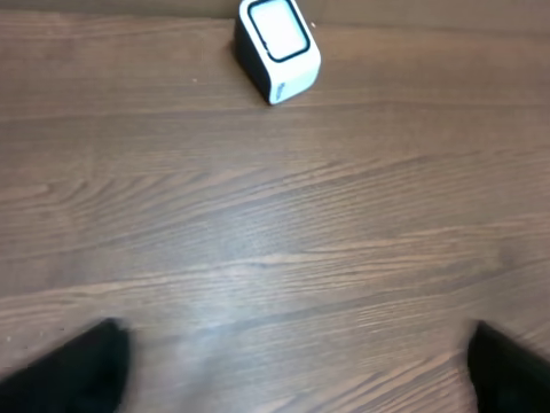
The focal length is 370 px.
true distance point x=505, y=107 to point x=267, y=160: 0.475 m.
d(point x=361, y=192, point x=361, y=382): 0.250 m.
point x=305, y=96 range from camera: 0.566 m.
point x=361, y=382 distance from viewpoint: 0.445 m.
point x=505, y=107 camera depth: 0.667 m.
